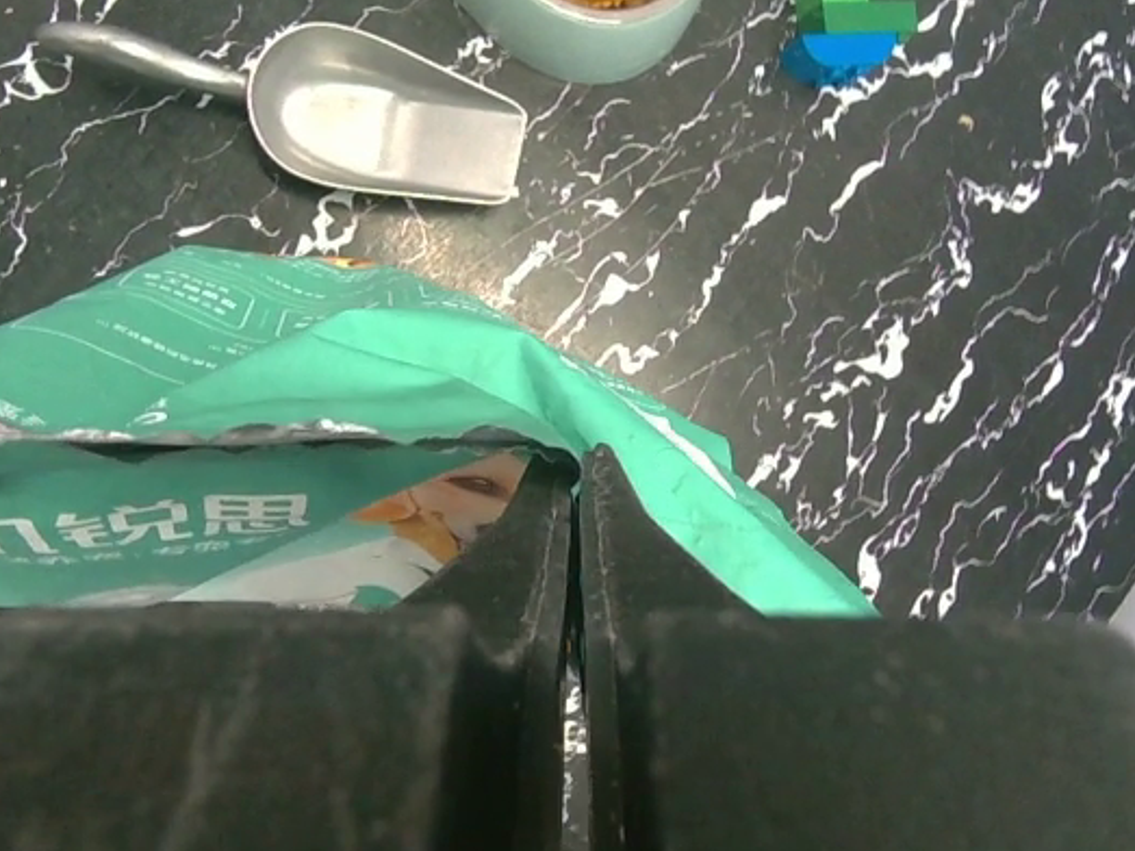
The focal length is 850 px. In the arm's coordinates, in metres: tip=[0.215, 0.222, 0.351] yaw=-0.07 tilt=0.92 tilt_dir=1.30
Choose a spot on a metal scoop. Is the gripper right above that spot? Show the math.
Metal scoop: at (354, 113)
Where the gripper would land: (435, 406)
Error right in the picture ≈ -0.044 m
Error up in the picture ≈ 0.155 m
Picture right, in the arm's axes = (cos(yaw), sin(yaw)) = (cos(-0.07), sin(-0.07)) = (0.998, -0.070)
Picture up, in the arm's axes = (-sin(yaw), cos(yaw)) = (0.070, 0.998)
Move = error right × picture right + error up × picture up = -0.044 × (0.998, -0.070) + 0.155 × (0.070, 0.998) = (-0.033, 0.158) m
New position = tip + move = (0.215, 0.222) + (-0.033, 0.158) = (0.182, 0.380) m
Length of the move = √((-0.033)² + 0.158²) = 0.161 m
Lined up (within 0.02 m)? 0.161 ≥ 0.02, so no
